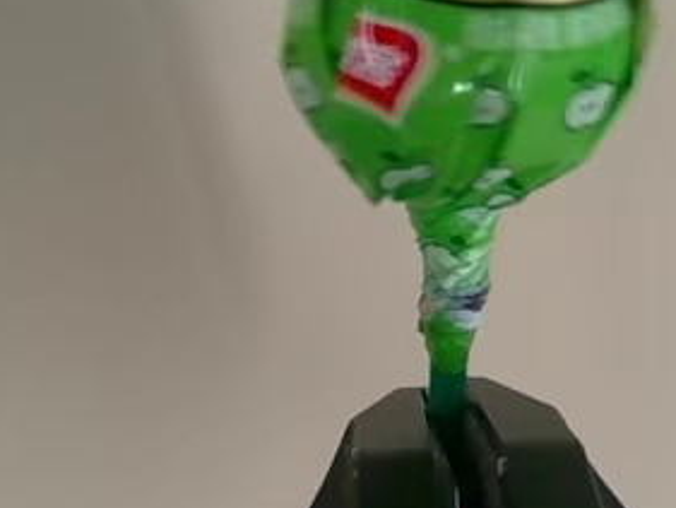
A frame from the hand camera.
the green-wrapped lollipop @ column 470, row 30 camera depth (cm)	7.8
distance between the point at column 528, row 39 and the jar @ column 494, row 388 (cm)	not in the image
